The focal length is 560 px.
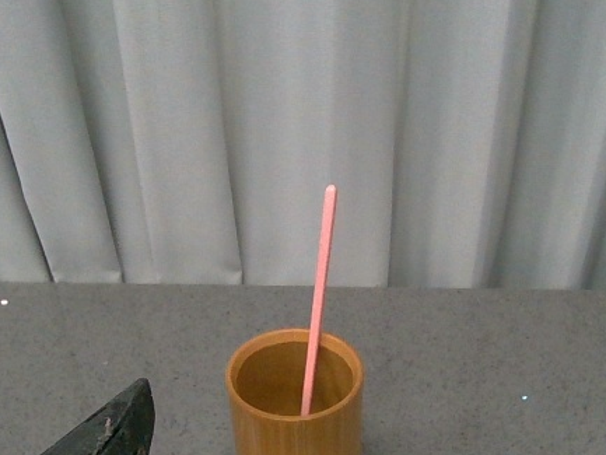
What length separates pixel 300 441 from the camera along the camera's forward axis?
12.00 inches

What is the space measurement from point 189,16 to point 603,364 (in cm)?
50.9

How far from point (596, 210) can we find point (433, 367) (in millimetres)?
268

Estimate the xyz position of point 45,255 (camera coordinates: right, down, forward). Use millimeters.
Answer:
(-298, 33, 656)

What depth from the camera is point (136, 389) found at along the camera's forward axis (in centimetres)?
9.3

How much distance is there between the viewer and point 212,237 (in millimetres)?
629

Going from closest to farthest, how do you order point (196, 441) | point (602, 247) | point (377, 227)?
point (196, 441) < point (377, 227) < point (602, 247)

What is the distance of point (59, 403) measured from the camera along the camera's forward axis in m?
0.49

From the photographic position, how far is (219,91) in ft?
1.86

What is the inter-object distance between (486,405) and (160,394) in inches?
11.48

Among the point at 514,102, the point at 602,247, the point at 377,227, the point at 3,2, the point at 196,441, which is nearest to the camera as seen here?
the point at 196,441

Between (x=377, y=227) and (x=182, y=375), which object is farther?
(x=377, y=227)

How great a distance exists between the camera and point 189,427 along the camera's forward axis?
461 millimetres

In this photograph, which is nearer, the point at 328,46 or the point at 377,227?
the point at 328,46

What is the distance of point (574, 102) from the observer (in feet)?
1.90

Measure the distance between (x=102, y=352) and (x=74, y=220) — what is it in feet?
0.52

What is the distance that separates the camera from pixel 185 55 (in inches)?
20.99

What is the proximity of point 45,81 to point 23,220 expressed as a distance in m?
0.17

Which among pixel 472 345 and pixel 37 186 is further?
pixel 37 186

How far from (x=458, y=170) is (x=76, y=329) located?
43.7 cm

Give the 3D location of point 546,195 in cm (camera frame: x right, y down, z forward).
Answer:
(28.0, -3.7, 63.2)

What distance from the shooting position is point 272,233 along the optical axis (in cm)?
64.5

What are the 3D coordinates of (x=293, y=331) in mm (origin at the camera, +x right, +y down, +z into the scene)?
(-6, 69, 366)
